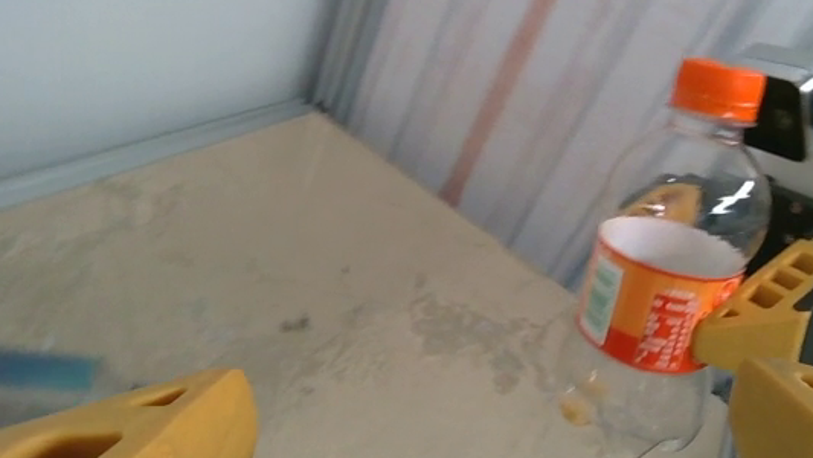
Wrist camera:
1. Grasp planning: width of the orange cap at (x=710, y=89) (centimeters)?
1.7
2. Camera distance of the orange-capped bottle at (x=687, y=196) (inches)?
8.3
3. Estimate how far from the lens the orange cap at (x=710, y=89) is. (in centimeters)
20.5
